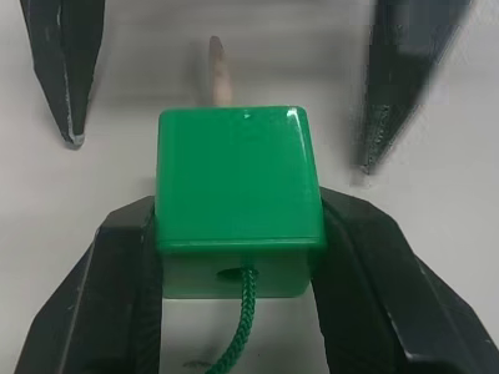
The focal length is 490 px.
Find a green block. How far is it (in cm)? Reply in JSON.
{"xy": [237, 188], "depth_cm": 8.2}
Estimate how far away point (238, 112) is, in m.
0.091
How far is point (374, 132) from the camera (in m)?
0.104
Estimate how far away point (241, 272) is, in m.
0.084
